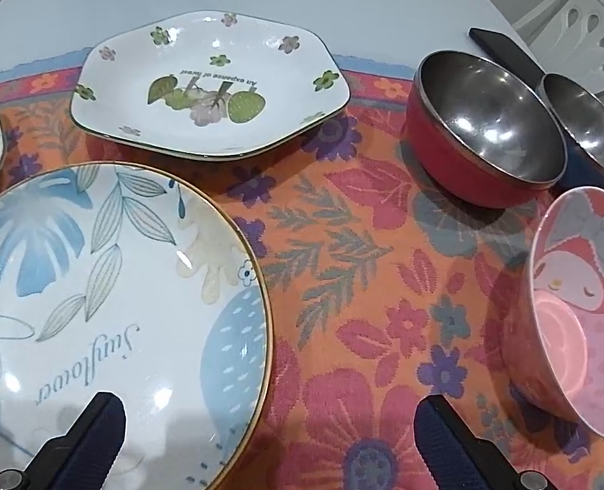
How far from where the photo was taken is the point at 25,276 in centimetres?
17.7

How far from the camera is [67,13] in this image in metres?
0.34

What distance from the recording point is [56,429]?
5.77 inches

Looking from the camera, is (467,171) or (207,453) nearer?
(207,453)

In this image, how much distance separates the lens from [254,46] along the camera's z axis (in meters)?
0.29

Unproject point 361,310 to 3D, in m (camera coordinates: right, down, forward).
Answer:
(0.033, 0.035, 0.211)

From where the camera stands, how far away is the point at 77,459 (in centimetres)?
6.8

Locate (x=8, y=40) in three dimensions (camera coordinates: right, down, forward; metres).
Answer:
(-0.314, -0.244, 0.306)

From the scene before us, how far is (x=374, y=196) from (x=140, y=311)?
157 mm

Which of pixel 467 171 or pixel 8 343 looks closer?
pixel 8 343

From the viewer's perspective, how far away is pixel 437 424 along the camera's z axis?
0.305ft

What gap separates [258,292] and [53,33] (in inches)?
14.63

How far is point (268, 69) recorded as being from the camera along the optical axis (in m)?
0.28

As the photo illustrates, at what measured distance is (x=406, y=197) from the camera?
25.6 centimetres

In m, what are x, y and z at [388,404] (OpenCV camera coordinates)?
(0.046, 0.081, 0.189)

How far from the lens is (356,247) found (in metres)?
0.23

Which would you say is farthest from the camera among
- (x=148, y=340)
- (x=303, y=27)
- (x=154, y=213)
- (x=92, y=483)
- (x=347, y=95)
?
(x=303, y=27)

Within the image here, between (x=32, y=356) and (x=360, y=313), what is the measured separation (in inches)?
6.92

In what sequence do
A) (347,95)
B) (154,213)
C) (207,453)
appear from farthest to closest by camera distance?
(347,95), (154,213), (207,453)

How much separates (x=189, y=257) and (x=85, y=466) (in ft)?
0.42

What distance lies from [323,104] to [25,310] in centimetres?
21.8

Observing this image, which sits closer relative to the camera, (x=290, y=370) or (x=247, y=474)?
(x=247, y=474)

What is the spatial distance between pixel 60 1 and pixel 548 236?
549 millimetres
